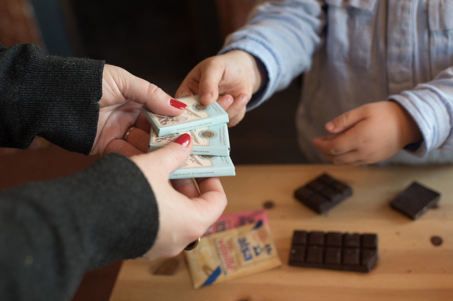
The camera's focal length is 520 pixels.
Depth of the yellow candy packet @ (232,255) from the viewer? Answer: 55.6 cm
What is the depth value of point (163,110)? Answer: 53.1 cm
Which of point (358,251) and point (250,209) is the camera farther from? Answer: point (250,209)
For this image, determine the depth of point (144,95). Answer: 52.6 cm
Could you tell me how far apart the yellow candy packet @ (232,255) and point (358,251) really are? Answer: 13.2 cm
